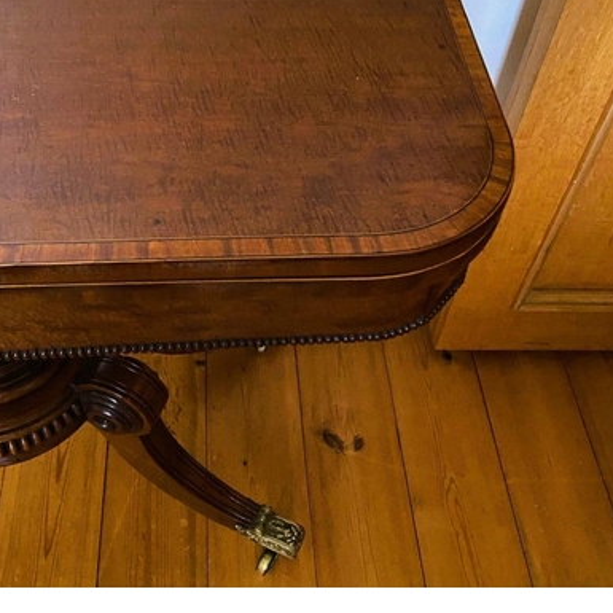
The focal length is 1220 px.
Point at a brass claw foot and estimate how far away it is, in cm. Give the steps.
Location: (273, 537)
Endpoints: (253, 521), (295, 556)
Size in the image = √((295 − 253)² + (556 − 521)²) = 55 px
Actual size ≈ 5.5 cm
Distance from the camera = focal length × actual size / size in the image = 1220 × 5.5 / 55 = 122.0 cm
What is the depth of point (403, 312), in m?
0.912
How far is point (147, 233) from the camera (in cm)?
85.1
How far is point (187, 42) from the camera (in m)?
0.953
